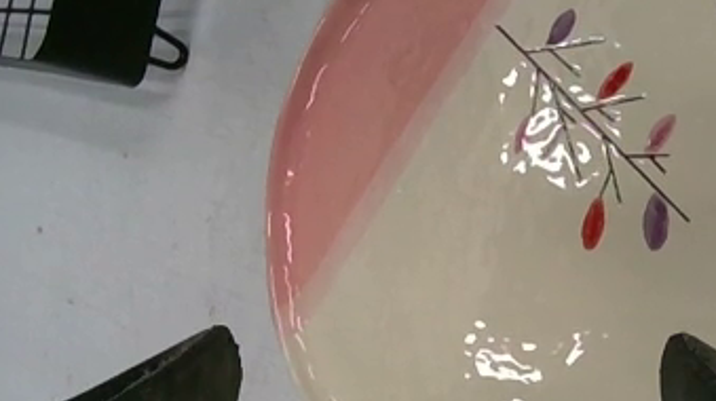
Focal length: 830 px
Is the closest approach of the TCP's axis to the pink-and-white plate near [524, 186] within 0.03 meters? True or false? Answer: false
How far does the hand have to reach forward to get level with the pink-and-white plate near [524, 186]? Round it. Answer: 10 centimeters forward.
